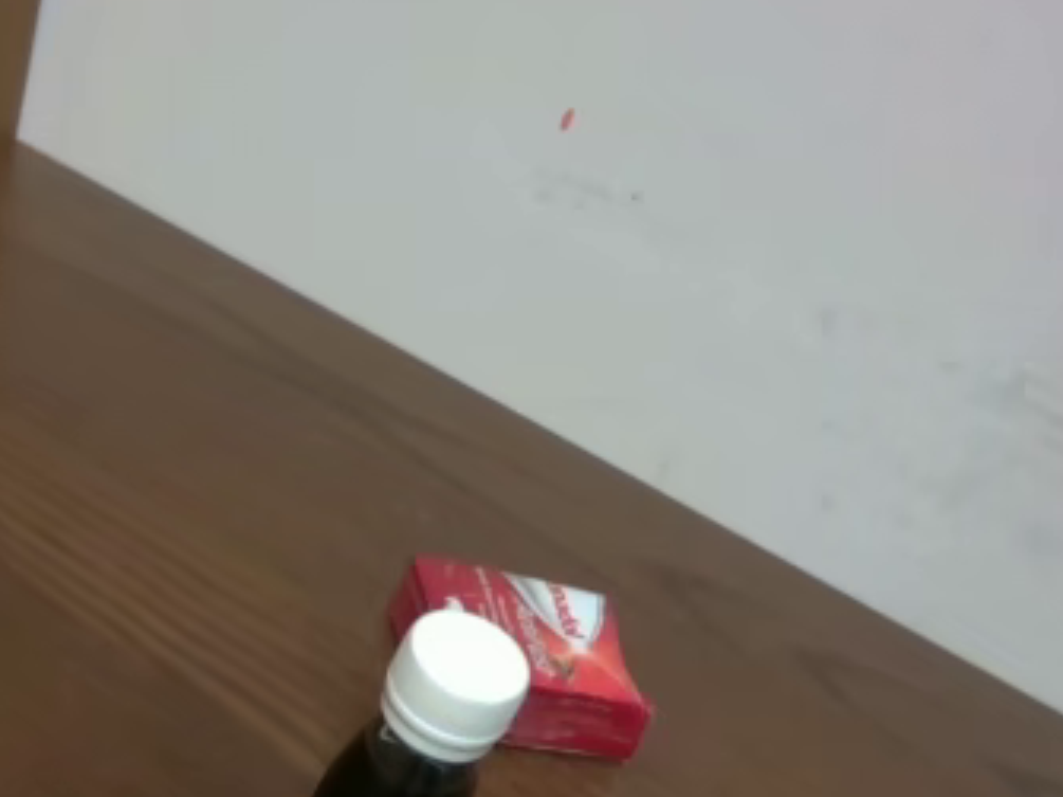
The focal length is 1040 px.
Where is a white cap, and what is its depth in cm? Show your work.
Position in the image: (455, 687)
Endpoints: (394, 656), (513, 716)
Size in pixels = sqrt((513 - 394)**2 + (716 - 656)**2) = 133 px
True size ~ 2.9 cm
Depth = focal length * true size / size in pixels = 1040 * 2.9 / 133 = 22.7 cm
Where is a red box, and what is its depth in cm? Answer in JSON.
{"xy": [588, 712], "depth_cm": 37.6}
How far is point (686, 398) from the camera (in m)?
0.608
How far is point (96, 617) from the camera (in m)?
0.360
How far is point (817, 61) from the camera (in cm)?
52.1
